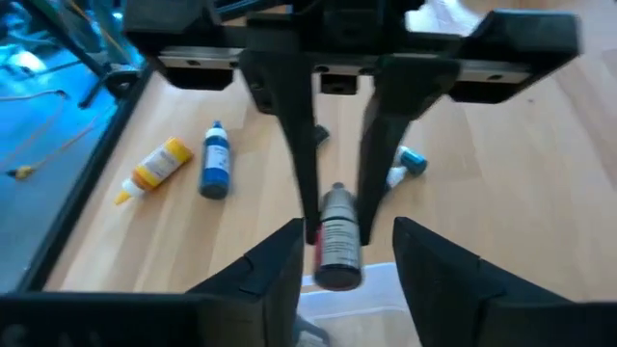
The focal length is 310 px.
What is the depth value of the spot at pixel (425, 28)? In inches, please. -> 17.6
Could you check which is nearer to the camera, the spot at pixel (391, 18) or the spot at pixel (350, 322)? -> spot at pixel (391, 18)
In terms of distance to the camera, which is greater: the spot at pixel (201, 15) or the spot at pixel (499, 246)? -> spot at pixel (499, 246)
